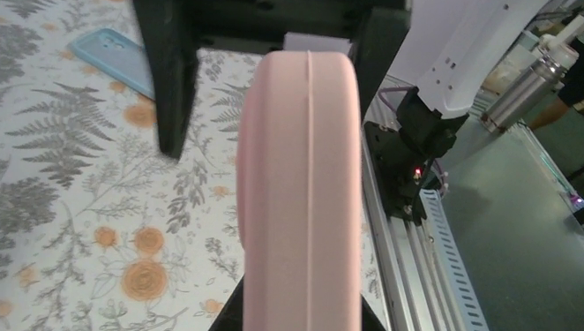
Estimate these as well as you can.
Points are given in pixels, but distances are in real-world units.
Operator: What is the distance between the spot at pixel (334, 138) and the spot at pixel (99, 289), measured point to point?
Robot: 13.2 inches.
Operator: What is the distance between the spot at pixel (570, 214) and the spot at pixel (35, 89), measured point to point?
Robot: 37.9 inches.
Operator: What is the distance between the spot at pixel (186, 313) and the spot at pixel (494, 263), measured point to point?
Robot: 18.2 inches.
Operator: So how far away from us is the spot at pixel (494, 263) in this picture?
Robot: 22.8 inches.
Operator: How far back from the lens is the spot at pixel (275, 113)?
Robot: 2.5 inches.
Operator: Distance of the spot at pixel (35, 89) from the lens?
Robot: 16.9 inches.
